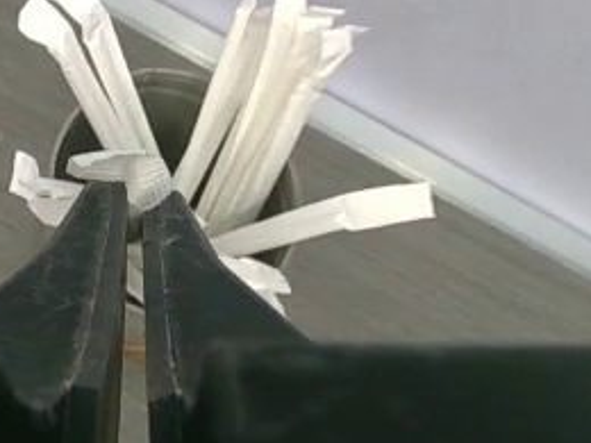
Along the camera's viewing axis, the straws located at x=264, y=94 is 35.0 cm out.
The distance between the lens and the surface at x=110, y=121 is 33.1 cm.
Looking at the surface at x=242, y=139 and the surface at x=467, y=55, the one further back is the surface at x=467, y=55.
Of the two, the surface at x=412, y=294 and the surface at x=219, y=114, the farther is the surface at x=412, y=294.
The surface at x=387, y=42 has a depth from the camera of 53.1 cm.
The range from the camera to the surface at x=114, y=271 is 10.7 cm.
